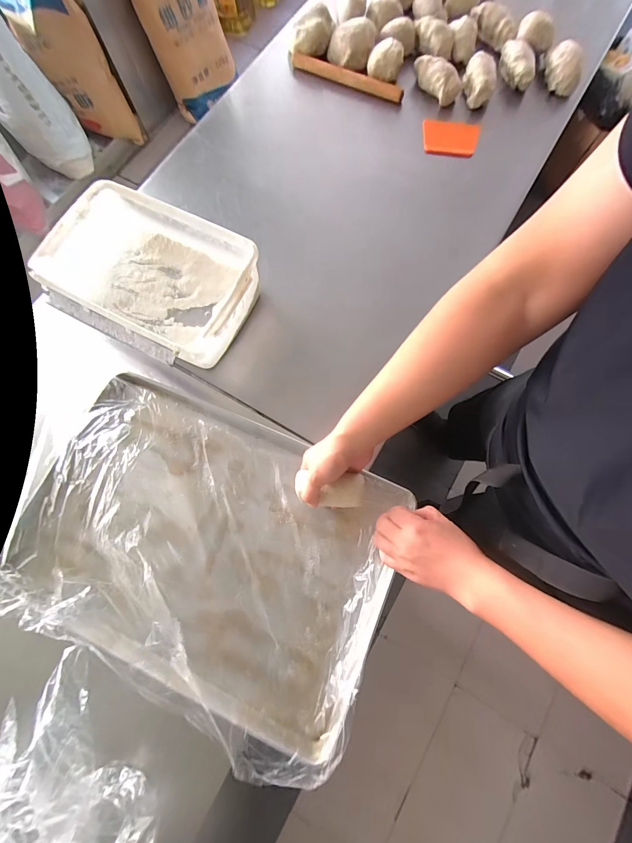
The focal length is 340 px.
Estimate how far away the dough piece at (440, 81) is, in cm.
80.4
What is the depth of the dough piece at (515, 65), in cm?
80.9
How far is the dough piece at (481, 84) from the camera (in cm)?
79.8
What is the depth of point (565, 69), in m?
0.765
